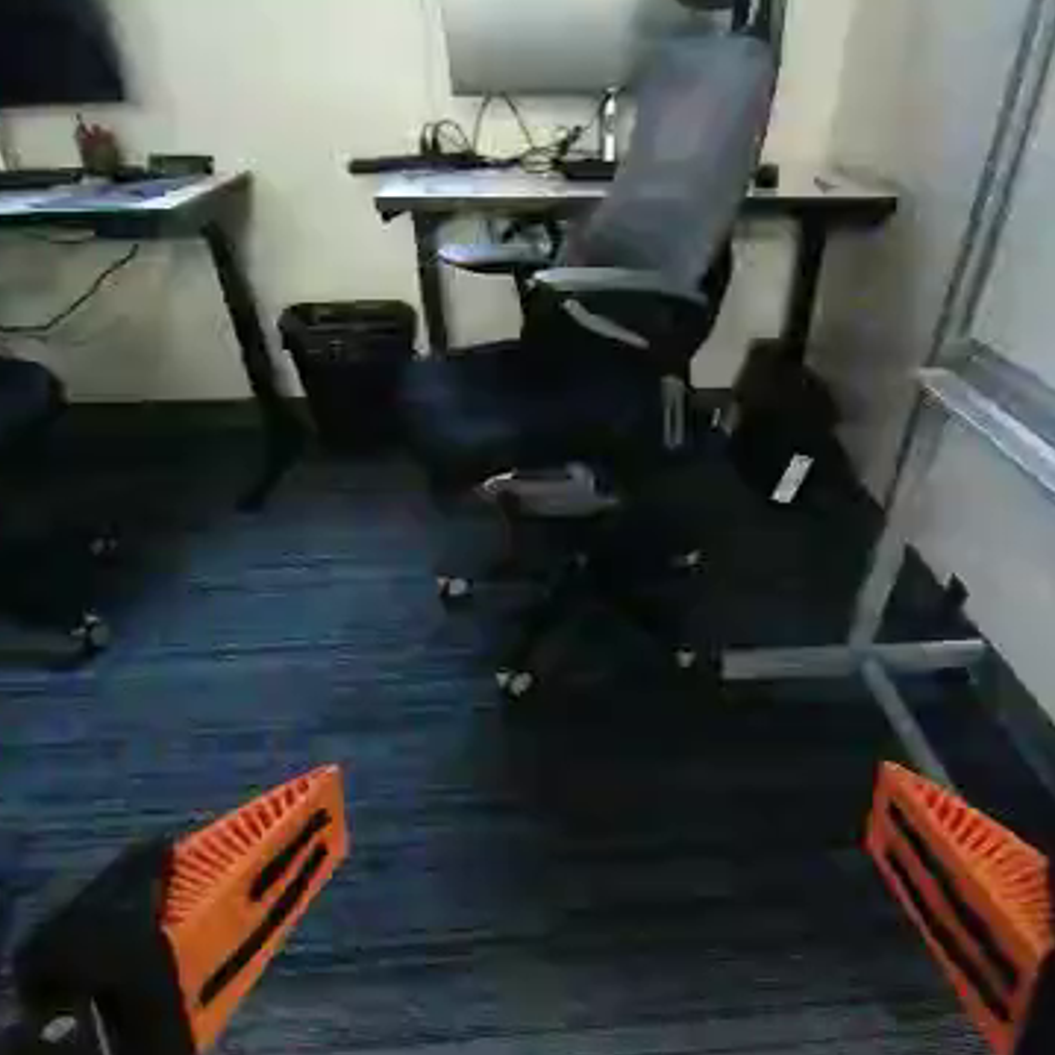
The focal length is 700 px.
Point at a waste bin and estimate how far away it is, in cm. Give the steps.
Pixel: (348, 348)
Edges: (348, 304), (348, 451)
Size in the image = 451 - 304 = 147 px
Actual size ≈ 43.3 cm
Depth = focal length × actual size / size in the image = 700 × 43.3 / 147 = 206.2 cm
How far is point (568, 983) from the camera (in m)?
0.987
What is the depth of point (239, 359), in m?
2.267
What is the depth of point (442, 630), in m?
1.578
